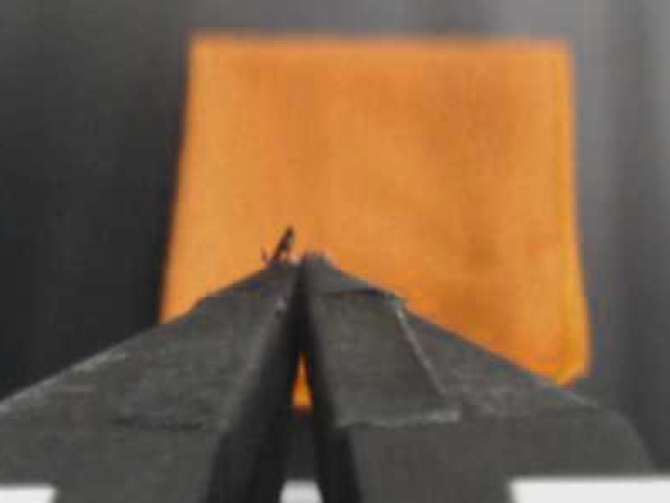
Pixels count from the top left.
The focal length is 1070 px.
Q: Checking: how far is the surface at 358,252 from my camera right now in m? Just the number.
A: 0.410
Q: camera to the surface at 576,223 distance pls
Give it in m. Just the number.
A: 0.428
Q: I'd like the distance from the camera to the surface at 610,223. Give it in m. Just the number.
A: 0.429
